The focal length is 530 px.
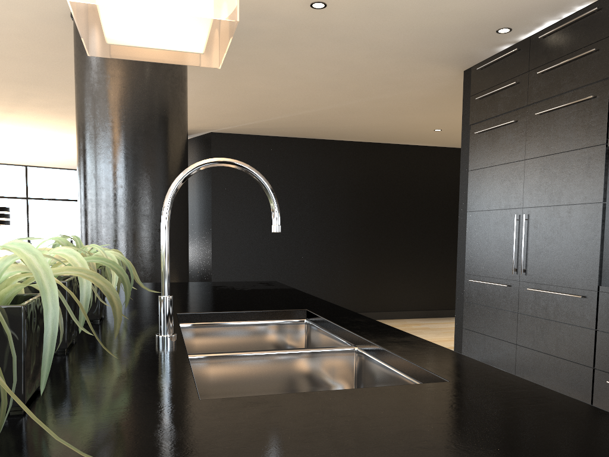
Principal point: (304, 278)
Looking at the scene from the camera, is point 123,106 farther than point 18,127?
No

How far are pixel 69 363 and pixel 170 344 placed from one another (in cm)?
23

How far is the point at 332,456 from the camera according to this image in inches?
23.2

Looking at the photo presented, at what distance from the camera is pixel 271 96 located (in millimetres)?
5427

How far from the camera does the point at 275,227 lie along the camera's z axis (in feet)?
4.05

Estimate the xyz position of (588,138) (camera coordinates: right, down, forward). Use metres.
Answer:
(1.73, -0.85, 3.20)

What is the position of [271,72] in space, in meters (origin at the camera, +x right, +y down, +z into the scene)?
(-0.29, -1.81, 4.61)

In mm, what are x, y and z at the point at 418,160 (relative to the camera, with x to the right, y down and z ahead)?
(1793, -1845, 8224)

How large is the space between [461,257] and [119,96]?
2.99m

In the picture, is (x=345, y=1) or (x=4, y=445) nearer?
(x=4, y=445)

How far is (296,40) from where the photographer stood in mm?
3856

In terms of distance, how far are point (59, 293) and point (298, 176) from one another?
700cm

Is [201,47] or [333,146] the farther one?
[333,146]

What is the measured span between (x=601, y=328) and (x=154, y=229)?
291 cm

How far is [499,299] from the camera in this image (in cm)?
405

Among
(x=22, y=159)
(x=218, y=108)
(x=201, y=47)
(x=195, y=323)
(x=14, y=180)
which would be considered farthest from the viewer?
(x=14, y=180)

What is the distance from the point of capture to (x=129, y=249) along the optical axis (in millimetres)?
3500

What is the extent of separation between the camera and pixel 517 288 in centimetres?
384

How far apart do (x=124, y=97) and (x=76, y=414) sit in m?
3.14

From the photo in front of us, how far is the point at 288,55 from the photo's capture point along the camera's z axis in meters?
4.16

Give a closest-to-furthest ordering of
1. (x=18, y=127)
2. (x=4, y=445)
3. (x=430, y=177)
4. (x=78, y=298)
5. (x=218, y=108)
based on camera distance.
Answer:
(x=4, y=445) → (x=78, y=298) → (x=218, y=108) → (x=18, y=127) → (x=430, y=177)

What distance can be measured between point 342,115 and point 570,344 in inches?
155

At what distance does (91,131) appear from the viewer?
338cm
